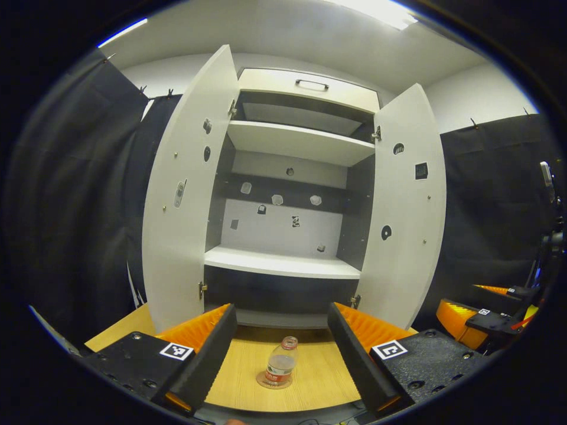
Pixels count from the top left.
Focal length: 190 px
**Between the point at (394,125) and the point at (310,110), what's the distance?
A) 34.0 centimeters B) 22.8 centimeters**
A

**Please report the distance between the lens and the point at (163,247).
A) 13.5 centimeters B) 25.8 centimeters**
B

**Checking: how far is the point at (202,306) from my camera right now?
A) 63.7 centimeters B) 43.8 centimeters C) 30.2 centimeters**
B

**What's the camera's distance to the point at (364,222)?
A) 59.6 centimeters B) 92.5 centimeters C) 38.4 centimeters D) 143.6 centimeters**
A

